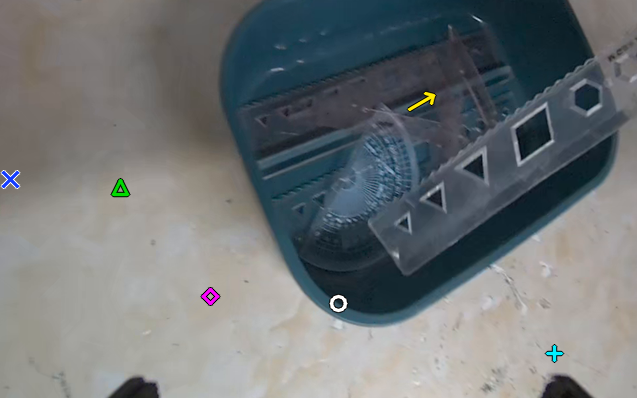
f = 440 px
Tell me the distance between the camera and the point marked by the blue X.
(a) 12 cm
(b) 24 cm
b
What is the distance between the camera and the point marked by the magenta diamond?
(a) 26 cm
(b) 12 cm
a
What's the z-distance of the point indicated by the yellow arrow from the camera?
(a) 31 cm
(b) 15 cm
a
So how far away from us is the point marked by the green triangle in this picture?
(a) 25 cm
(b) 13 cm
a
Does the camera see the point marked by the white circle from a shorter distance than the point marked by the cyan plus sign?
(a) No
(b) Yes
b
